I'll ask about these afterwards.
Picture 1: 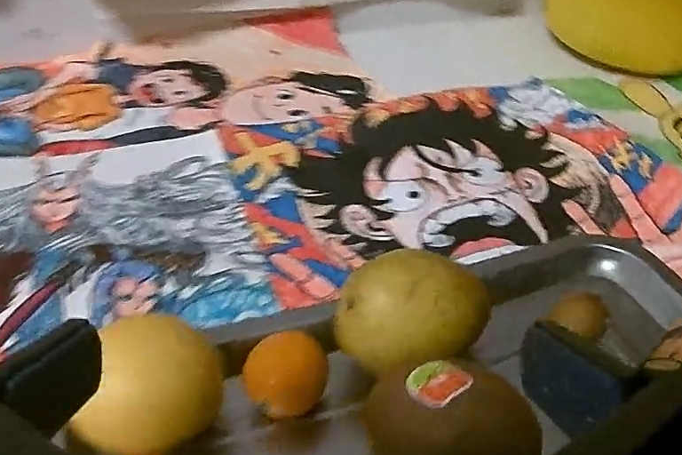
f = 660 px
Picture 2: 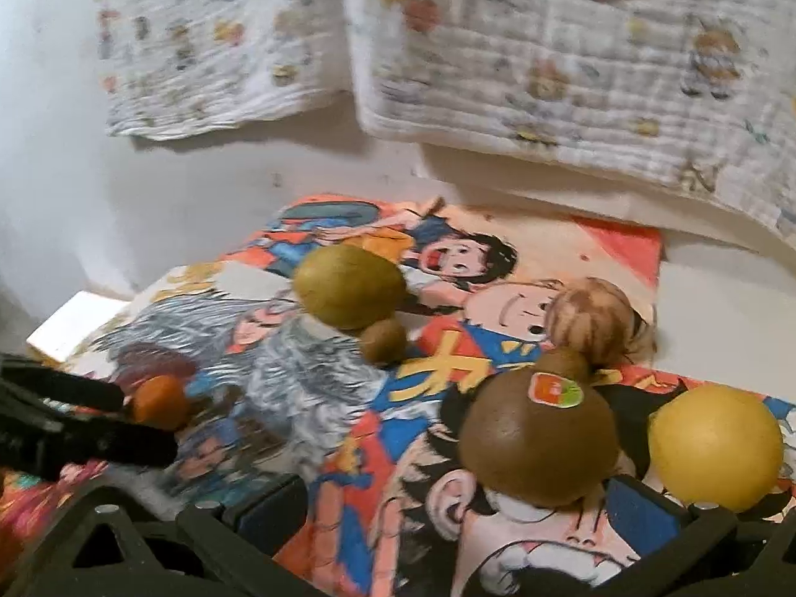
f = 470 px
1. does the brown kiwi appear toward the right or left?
right
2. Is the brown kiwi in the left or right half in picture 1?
right
